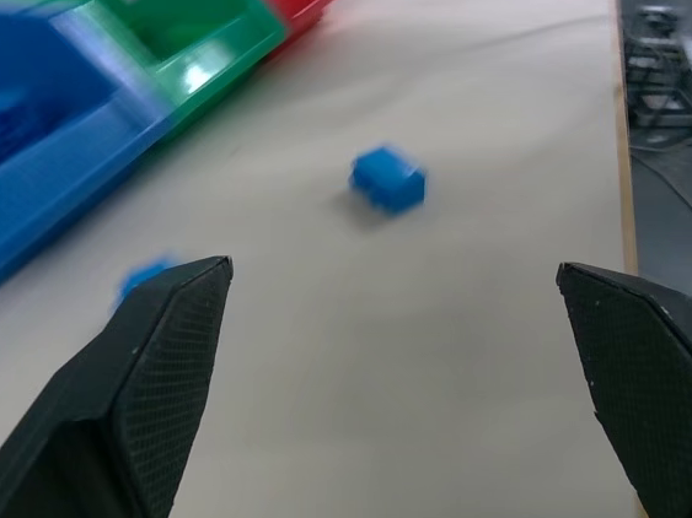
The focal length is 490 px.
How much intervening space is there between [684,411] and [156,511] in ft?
0.238

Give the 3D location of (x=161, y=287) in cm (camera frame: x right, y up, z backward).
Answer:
(-2.9, -0.5, -7.7)

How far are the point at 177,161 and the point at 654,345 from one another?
0.250 metres

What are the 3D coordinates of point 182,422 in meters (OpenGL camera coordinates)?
(-0.025, -0.025, -0.075)

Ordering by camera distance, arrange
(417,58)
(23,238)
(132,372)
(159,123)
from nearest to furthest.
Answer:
1. (132,372)
2. (23,238)
3. (159,123)
4. (417,58)

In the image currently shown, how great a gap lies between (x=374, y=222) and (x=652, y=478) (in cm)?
15.6

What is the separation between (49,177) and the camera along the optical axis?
0.659 feet

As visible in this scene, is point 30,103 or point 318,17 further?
point 318,17

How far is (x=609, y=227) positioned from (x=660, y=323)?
144 millimetres

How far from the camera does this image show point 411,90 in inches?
11.76

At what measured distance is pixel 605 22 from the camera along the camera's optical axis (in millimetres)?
349

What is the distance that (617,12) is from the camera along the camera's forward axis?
1.194ft

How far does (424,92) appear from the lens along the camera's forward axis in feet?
0.966

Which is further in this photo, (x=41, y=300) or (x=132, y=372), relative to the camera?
(x=41, y=300)

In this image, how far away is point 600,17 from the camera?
14.00 inches

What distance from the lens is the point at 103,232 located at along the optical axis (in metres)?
0.227

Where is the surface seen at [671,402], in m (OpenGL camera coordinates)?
(0.045, -0.020, -0.065)

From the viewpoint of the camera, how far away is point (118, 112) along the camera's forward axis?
8.97 inches

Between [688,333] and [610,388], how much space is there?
0.066ft

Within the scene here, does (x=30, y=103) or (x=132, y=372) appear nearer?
(x=132, y=372)

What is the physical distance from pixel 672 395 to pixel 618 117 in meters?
0.238

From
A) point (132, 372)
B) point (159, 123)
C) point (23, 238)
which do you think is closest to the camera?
point (132, 372)

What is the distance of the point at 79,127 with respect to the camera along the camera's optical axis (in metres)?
0.214
